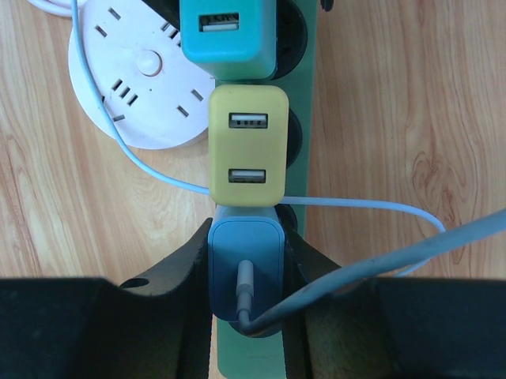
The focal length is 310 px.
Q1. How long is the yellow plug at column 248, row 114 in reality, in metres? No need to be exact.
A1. Approx. 0.04 metres

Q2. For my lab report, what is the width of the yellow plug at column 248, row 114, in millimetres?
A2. Approx. 25 millimetres

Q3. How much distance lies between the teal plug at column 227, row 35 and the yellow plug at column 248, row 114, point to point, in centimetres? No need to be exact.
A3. Approx. 2 centimetres

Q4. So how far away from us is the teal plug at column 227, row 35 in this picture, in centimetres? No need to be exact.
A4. Approx. 9 centimetres

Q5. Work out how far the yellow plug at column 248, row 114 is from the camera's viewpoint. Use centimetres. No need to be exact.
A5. Approx. 10 centimetres

